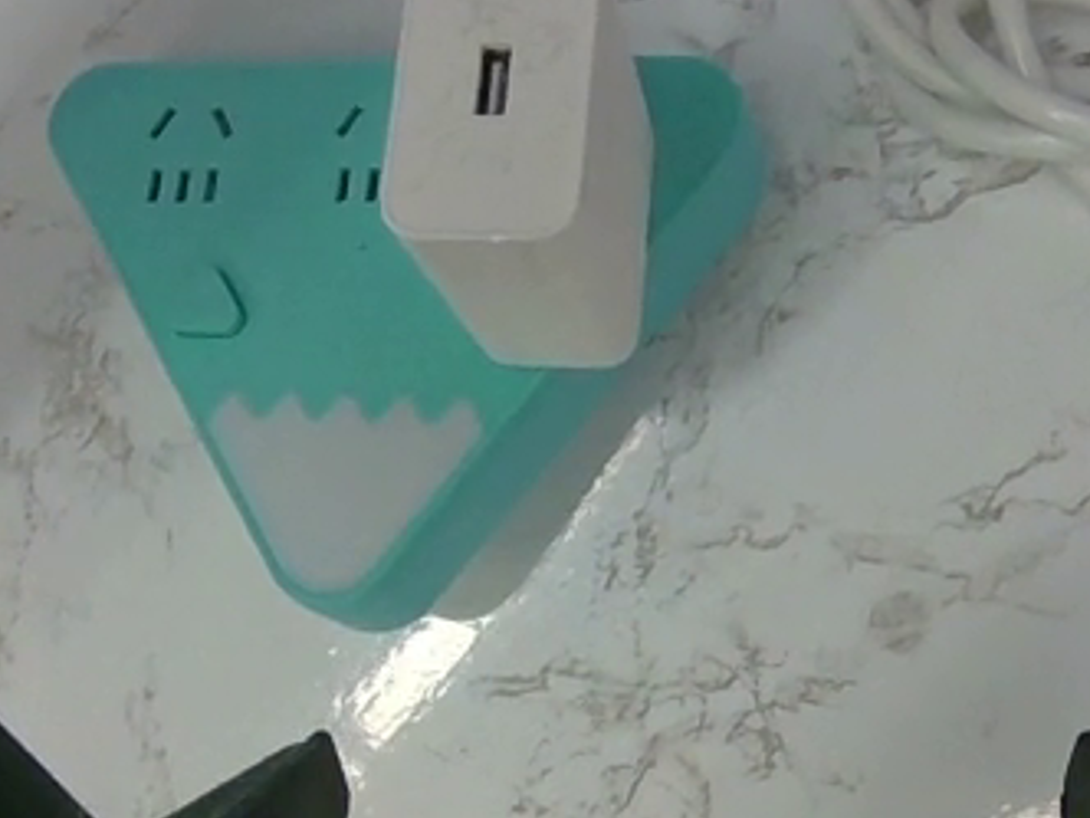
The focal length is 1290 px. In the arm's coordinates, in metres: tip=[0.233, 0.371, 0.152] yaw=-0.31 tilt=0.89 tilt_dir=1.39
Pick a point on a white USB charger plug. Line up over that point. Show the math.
White USB charger plug: at (513, 185)
Going straight down, the gripper lands at: (797, 698)
Error right in the picture ≈ -0.035 m
Error up in the picture ≈ 0.084 m
Picture right, in the arm's axes = (cos(yaw), sin(yaw)) = (cos(-0.31), sin(-0.31)) = (0.952, -0.305)
Picture up, in the arm's axes = (-sin(yaw), cos(yaw)) = (0.305, 0.952)
Move = error right × picture right + error up × picture up = -0.035 × (0.952, -0.305) + 0.084 × (0.305, 0.952) = (-0.008, 0.091) m
New position = tip + move = (0.233, 0.371) + (-0.008, 0.091) = (0.225, 0.462) m
Length of the move = √((-0.008)² + 0.091²) = 0.091 m
Lined up before moving (within 0.02 m)? 0.091 ≥ 0.02, so no
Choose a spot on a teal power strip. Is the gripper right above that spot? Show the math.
Teal power strip: at (369, 438)
Going straight down, the gripper lands at: (797, 698)
Error right in the picture ≈ -0.081 m
Error up in the picture ≈ 0.053 m
Picture right, in the arm's axes = (cos(yaw), sin(yaw)) = (cos(-0.31), sin(-0.31)) = (0.952, -0.305)
Picture up, in the arm's axes = (-sin(yaw), cos(yaw)) = (0.305, 0.952)
Move = error right × picture right + error up × picture up = -0.081 × (0.952, -0.305) + 0.053 × (0.305, 0.952) = (-0.061, 0.075) m
New position = tip + move = (0.233, 0.371) + (-0.061, 0.075) = (0.172, 0.446) m
Length of the move = √((-0.061)² + 0.075²) = 0.097 m
Lined up (within 0.02 m)? 0.097 ≥ 0.02, so no
